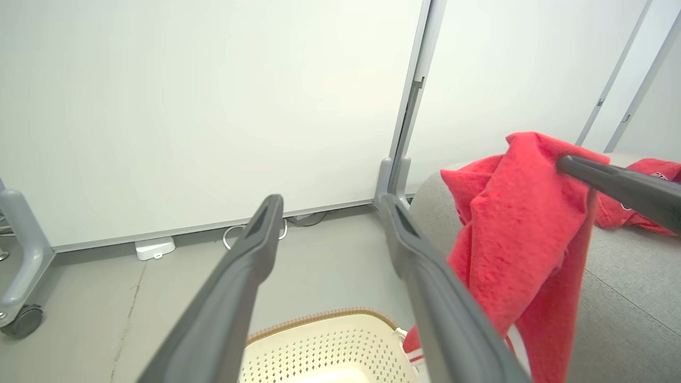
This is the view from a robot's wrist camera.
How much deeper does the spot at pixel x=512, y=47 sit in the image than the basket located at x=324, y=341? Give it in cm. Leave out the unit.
37.9
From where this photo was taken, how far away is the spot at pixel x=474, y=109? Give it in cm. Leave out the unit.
92.4
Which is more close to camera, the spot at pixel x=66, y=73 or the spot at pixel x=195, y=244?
spot at pixel x=66, y=73
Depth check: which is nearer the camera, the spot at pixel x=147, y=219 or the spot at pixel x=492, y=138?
spot at pixel x=147, y=219
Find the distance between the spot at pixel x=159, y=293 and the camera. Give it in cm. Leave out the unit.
61.6
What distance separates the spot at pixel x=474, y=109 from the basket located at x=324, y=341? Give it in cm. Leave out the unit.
88.3
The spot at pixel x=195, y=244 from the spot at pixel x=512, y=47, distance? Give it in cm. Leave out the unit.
120.3
